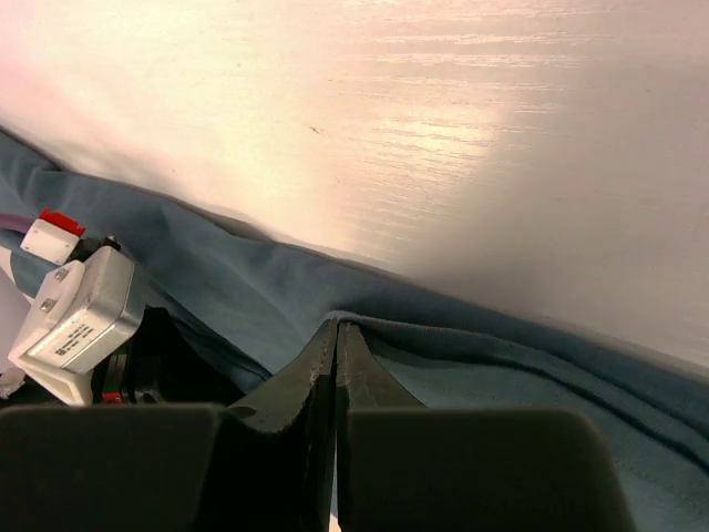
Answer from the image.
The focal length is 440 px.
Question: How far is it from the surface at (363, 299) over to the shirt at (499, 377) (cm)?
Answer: roughly 4.8 cm

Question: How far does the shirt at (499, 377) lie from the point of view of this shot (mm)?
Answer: roughly 125 mm

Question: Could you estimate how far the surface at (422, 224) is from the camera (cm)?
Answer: roughly 11.7 cm

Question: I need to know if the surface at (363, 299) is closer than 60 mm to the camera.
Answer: nope

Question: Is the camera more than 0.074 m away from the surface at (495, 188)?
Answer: yep

